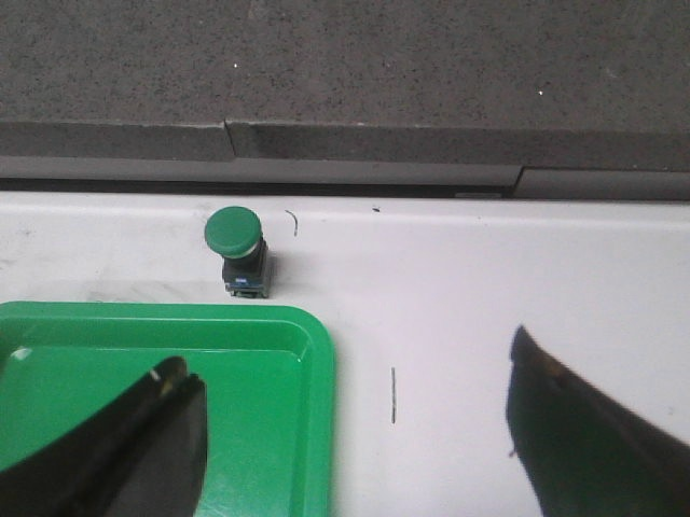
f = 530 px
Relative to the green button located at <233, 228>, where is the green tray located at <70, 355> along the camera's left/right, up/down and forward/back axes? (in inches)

4.9 in to the left, 3.6 in down and 1.3 in forward.

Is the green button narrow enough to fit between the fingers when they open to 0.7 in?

Nope.

